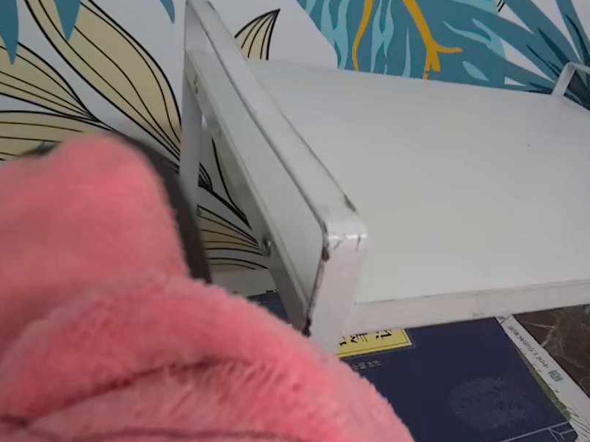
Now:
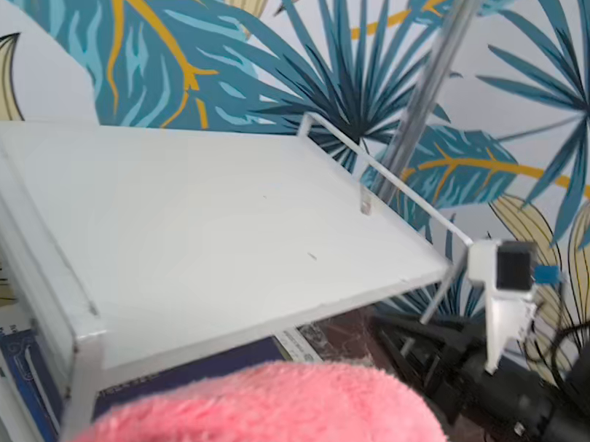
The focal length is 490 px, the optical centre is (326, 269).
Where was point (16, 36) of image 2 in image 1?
[276, 13]
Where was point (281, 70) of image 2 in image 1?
[533, 48]
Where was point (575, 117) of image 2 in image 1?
out of view
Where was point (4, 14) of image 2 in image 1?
out of view
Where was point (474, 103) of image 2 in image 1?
out of view
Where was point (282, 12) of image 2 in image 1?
out of view
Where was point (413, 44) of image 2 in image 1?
out of view
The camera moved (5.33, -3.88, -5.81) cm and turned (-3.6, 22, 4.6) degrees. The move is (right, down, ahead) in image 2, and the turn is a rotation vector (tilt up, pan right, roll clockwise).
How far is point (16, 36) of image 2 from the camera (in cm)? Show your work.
In image 1: (276, 13)
Lens distortion: small, but non-square pixels can throw off triangulation
Depth ~ 43.9 cm
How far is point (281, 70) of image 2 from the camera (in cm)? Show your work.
In image 1: (533, 48)
Lens distortion: small, but non-square pixels can throw off triangulation
Depth ~ 65.9 cm
